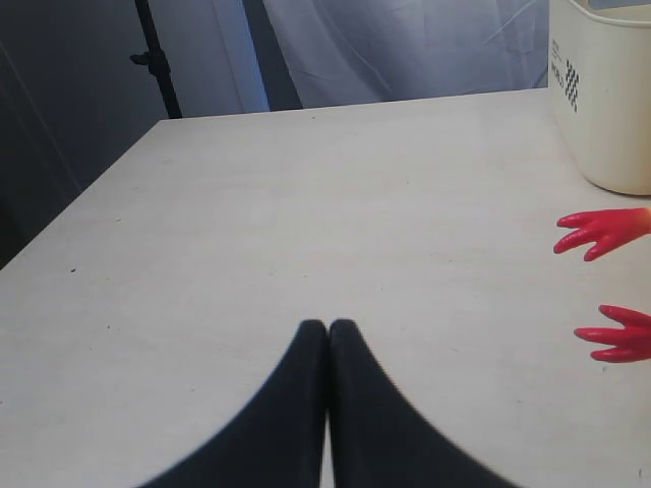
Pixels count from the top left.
Operator: Using depth, how far is the spot at pixel (579, 144) from the spot at pixel (63, 399)?
Robot: about 457 mm
Operator: Looking at this photo, what's the depth of the spot at pixel (589, 42)?
Robot: about 394 mm
Operator: Give me the range from the camera to the spot at pixel (142, 97).
Robot: about 1046 mm
Operator: What's the camera depth reading for the spot at pixel (513, 260)?
Robot: about 379 mm
Operator: whats closer to the camera the spot at pixel (277, 252) or the spot at pixel (63, 399)
Robot: the spot at pixel (63, 399)
Operator: What's the camera's distance to the spot at pixel (107, 15)?
Robot: about 963 mm
